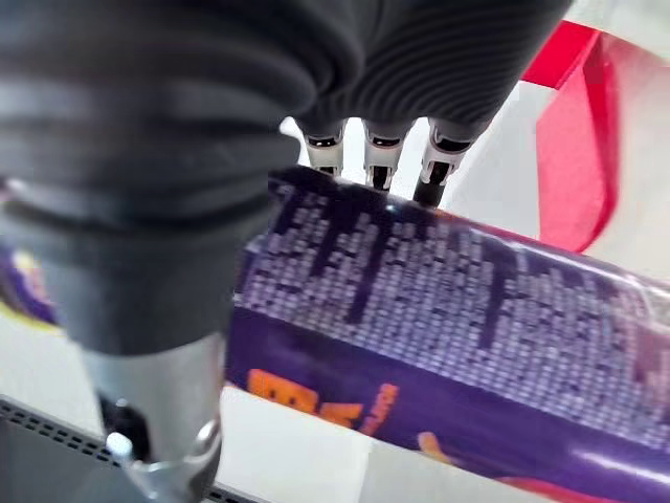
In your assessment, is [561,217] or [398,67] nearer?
[398,67]

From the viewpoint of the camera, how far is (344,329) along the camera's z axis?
0.084m

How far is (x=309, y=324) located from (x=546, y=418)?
0.209ft

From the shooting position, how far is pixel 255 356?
0.281 feet

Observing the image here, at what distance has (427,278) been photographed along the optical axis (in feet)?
0.297

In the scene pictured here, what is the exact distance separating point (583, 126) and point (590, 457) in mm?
253

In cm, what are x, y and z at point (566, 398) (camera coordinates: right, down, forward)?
(6.0, 3.4, 8.0)

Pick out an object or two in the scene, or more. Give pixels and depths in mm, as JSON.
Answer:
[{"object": "can", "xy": [450, 304], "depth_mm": 88}]

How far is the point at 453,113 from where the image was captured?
8.4 cm

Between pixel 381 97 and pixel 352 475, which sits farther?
pixel 352 475

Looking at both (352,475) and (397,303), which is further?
(352,475)

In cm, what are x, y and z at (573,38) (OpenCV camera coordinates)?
(19.2, -17.6, 24.6)

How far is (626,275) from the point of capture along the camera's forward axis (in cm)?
9.9

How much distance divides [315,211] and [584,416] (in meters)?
0.089

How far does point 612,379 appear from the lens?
81mm

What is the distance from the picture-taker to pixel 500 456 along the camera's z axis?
8.2 centimetres

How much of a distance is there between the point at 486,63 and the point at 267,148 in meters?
0.052

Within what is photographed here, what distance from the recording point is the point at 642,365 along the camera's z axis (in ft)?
0.272
